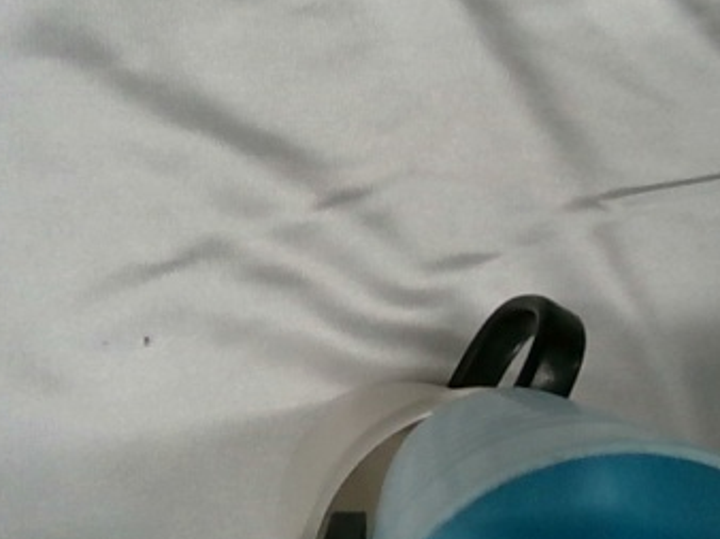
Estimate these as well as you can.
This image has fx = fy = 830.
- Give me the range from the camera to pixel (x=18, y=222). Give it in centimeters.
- Approximately 27.4 cm.
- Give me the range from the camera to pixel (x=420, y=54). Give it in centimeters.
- Approximately 30.2 cm.
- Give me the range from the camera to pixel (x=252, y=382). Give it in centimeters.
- Approximately 28.4 cm.
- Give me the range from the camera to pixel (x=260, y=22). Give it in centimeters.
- Approximately 29.2 cm.
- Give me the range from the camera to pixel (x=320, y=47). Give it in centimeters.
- Approximately 29.5 cm.
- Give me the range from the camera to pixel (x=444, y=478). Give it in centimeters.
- Approximately 14.0 cm.
